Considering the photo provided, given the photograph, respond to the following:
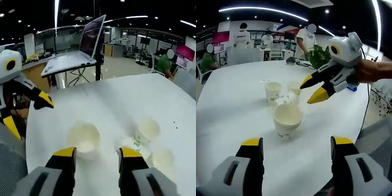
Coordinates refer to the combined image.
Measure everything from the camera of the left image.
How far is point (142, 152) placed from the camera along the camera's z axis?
16.9 cm

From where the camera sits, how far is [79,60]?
1.452 ft

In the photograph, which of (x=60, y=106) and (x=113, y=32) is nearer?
(x=60, y=106)

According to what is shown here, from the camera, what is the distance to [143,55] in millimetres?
4042

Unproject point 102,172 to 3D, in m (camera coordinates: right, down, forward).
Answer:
(0.013, 0.200, 0.181)

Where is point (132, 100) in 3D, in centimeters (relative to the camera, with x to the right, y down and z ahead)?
(17.6, 1.0, 43.7)

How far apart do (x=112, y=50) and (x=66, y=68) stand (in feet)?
14.248

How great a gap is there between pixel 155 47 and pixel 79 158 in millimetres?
5493

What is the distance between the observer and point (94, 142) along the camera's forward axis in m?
0.160

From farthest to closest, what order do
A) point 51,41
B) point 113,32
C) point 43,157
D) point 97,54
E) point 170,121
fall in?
1. point 113,32
2. point 51,41
3. point 97,54
4. point 170,121
5. point 43,157

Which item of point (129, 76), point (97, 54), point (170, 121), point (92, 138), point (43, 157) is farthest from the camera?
point (129, 76)

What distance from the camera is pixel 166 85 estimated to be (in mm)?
628

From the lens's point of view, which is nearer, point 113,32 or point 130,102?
point 130,102

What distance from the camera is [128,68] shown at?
2986 millimetres

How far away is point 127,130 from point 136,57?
5.212 metres

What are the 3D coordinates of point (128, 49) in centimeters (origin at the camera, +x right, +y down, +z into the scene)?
(182.6, -294.1, 461.9)

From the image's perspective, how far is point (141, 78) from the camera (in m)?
0.668

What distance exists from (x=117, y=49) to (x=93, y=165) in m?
4.769

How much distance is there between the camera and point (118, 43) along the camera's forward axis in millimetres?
4301

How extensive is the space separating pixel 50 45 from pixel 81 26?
7.207ft

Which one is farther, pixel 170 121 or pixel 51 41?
pixel 51 41

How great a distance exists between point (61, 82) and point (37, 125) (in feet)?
6.404

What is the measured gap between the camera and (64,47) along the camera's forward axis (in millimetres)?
4681
